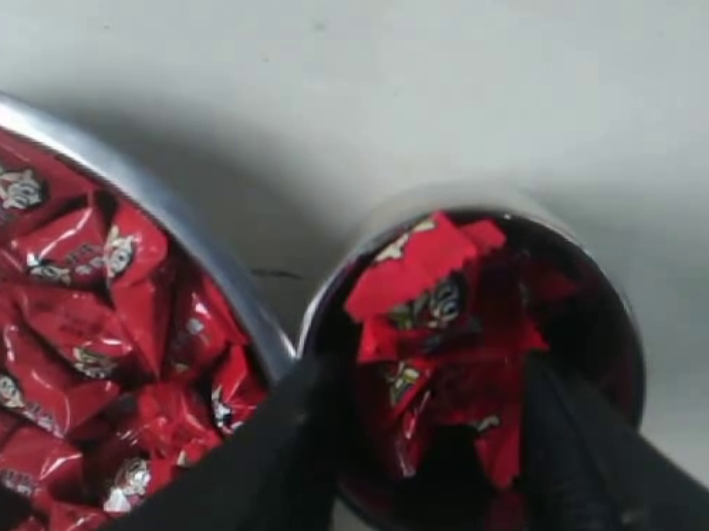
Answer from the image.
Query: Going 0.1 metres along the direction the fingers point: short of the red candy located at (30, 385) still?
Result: No.
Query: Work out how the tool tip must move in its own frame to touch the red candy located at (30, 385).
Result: Left: 0.108 metres, down: 0.038 metres, forward: 0.062 metres.
